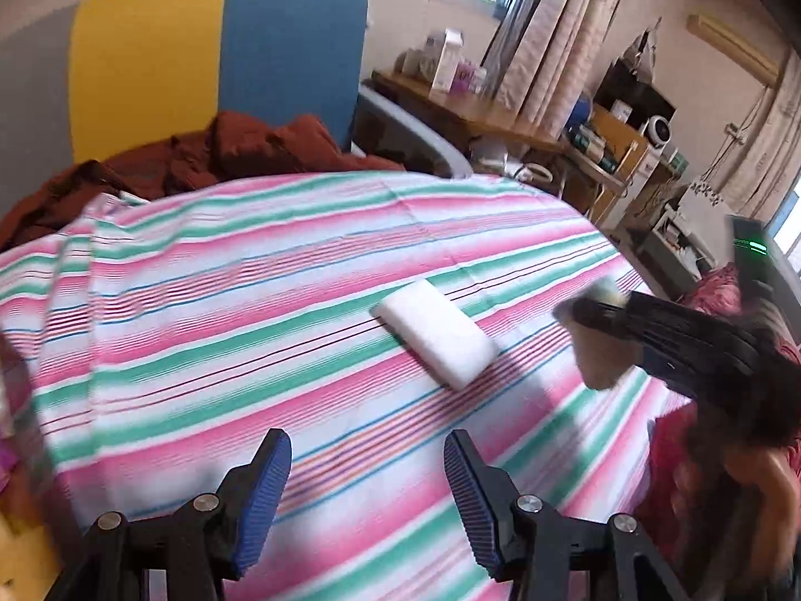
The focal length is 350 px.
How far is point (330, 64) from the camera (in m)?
0.656
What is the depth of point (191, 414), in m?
0.198
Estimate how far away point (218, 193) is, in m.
0.331
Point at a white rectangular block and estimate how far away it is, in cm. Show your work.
Location: (439, 341)
Edge pixels: (395, 291), (479, 375)
Apparent span = sqrt((479 - 395)^2 + (375 - 291)^2) = 119 px
Real span: about 9.6 cm
Distance = focal length * real span / apparent span = 350 * 9.6 / 119 = 28.2 cm
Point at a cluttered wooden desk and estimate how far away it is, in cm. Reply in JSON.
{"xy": [464, 115], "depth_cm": 73.3}
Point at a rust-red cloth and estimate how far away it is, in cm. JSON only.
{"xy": [229, 147], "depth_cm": 47.7}
